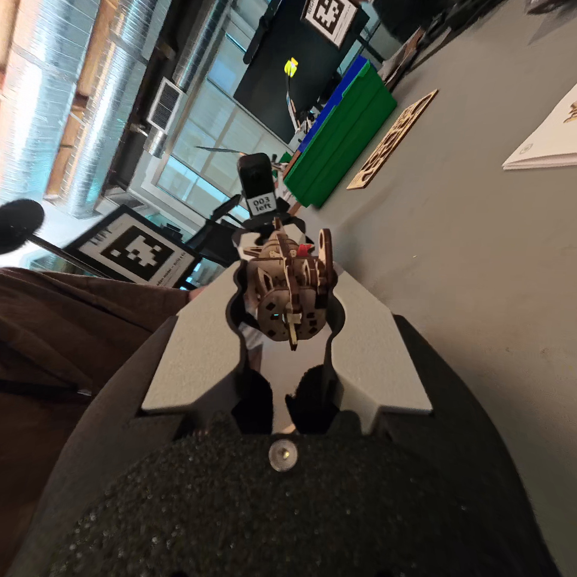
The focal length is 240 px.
(1) Estimate the camera's range to pixel <87, 138>.
Solution: 2.90 m from the camera.
(2) From the camera, how far is pixel <179, 105>?
Solution: Roughly 3.82 m from the viewpoint.
(3) How much farther off is pixel <2, 85> than pixel <220, 320>?
Solution: Around 2.18 m, I think.
(4) Find the distance between pixel <466, 50> and the camera.
Solution: It's about 0.36 m away.
